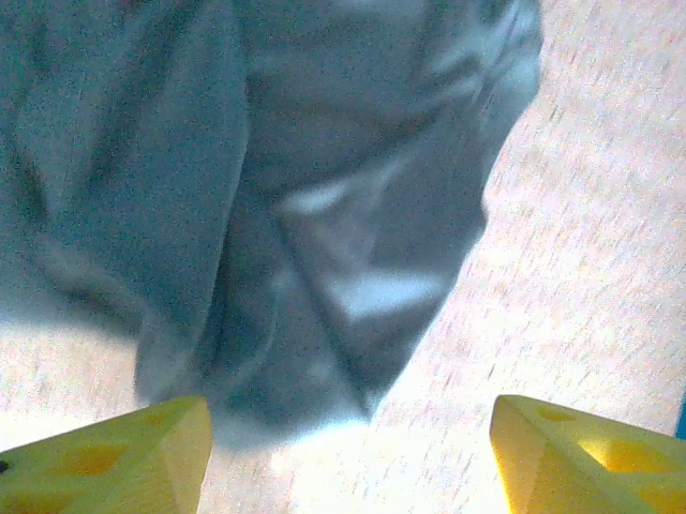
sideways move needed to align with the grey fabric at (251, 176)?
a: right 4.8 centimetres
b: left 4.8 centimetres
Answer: b
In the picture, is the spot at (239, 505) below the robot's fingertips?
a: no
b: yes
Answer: b
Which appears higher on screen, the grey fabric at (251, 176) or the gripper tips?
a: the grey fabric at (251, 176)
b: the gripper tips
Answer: a
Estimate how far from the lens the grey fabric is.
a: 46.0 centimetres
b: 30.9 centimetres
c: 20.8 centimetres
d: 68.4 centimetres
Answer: c
